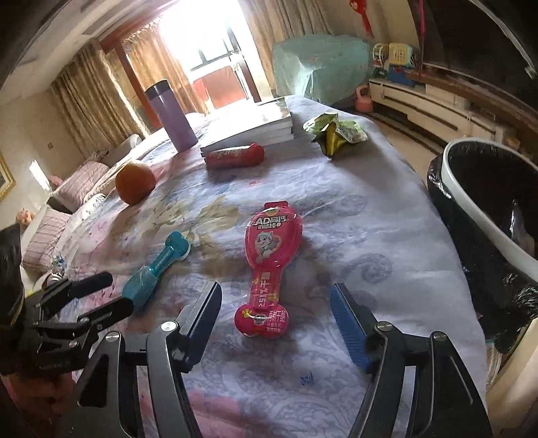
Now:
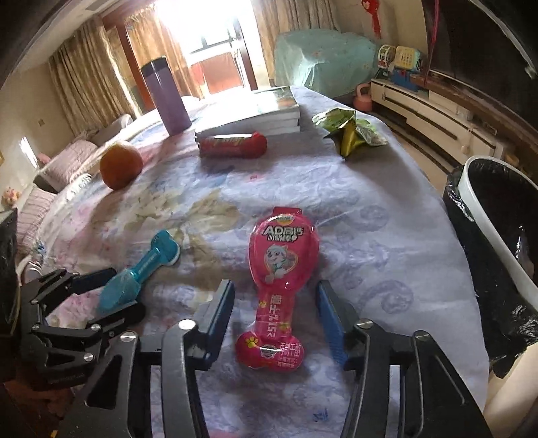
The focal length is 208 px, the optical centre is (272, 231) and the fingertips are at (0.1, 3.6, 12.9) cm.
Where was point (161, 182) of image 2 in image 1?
[173, 195]
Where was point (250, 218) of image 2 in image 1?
[248, 216]
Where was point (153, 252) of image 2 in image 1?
[168, 250]
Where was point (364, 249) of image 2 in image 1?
[344, 231]
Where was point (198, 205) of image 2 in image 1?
[206, 210]
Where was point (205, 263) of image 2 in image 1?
[212, 256]
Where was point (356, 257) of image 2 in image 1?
[337, 238]
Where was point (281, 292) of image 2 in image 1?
[269, 269]
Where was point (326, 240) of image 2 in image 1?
[311, 226]
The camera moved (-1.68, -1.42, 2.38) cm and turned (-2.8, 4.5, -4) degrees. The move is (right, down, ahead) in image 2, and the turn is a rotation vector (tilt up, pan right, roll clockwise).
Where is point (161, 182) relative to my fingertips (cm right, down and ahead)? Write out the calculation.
In image 1: (173, 195)
Lens distortion: too large to triangulate
Estimated depth ≈ 23.8 cm
Right of the camera ≈ -14.5 cm
Down from the camera ≈ -6.4 cm
From the fingertips = (right, down, depth) - fingertips = (-14.5, -6.4, 23.8) - (0.1, 3.6, 12.9) = (-14.6, -10.0, 10.9) cm
Between the fingers? no
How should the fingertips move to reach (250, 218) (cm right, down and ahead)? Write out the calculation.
In image 1: (248, 216)
Lens distortion: small
With the camera's turn undone = (248, 216) rotated by (2.8, -4.5, 4) degrees = (233, 203)
Parallax in x = 233 - 250 = -17 px
Pixels from centre = 233 - 272 = -39 px
Depth = (focal length · move right - pixels from centre · move ahead) / parallax = (208 · (-1.68) - (-39) · 2.38) / (-17) = (-349.44 - (-92.82)) / (-17) = -256.62 / (-17) = 15.1 cm
Right of the camera = (x - centre x) · depth / focal length = (250 - 272) · 15.1 / 208 = -1.6 cm
Down from the camera = (y - centre y) · depth / focal length = (218 - 231) · 15.1 / 208 = -0.9 cm
From the fingertips = (right, down, depth) - fingertips = (-1.6, -0.9, 15.1) - (0.1, 3.6, 12.9) = (-1.7, -4.5, 2.2) cm
Between the fingers? no
